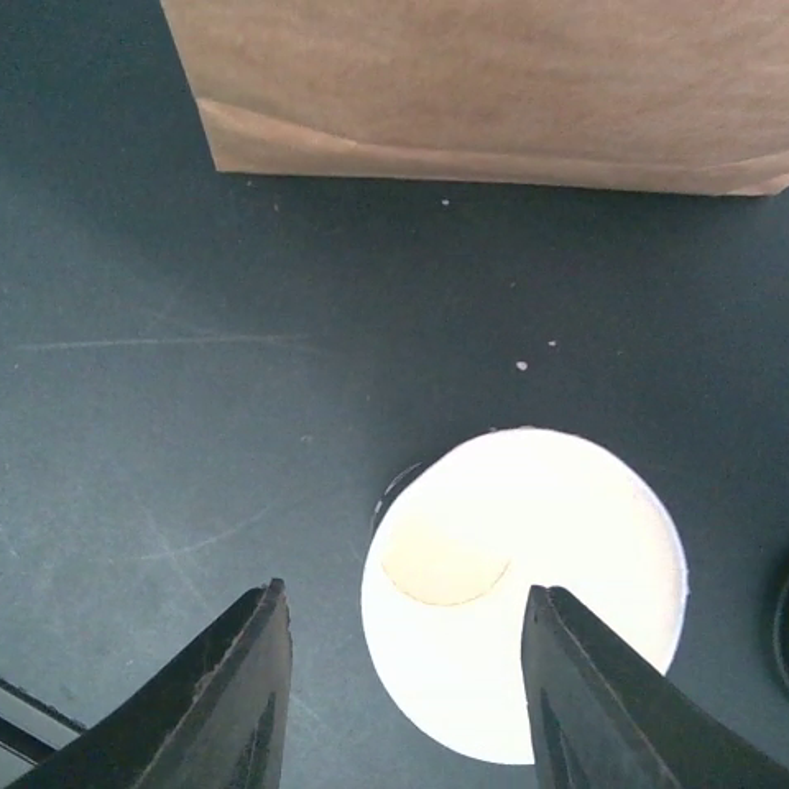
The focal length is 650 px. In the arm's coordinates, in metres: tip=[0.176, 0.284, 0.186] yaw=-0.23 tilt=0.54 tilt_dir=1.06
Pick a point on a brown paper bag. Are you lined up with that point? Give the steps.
Brown paper bag: pixel (727, 97)
Where the gripper would land: (337, 504)
Gap right in the picture ≈ 0.109 m
Gap up in the picture ≈ 0.127 m
Picture right, in the arm's axes = (cos(yaw), sin(yaw)) = (cos(-0.23), sin(-0.23)) = (0.974, -0.228)
Picture up, in the arm's axes = (-sin(yaw), cos(yaw)) = (0.228, 0.974)
Move = gap right · picture right + gap up · picture up = 0.109 · (0.974, -0.228) + 0.127 · (0.228, 0.974) = (0.135, 0.099) m
New position = tip + move = (0.176, 0.284) + (0.135, 0.099) = (0.311, 0.383) m
Length of the move = √(0.135² + 0.099²) = 0.167 m
Lined up (within 0.02 m)? 0.167 ≥ 0.02, so no
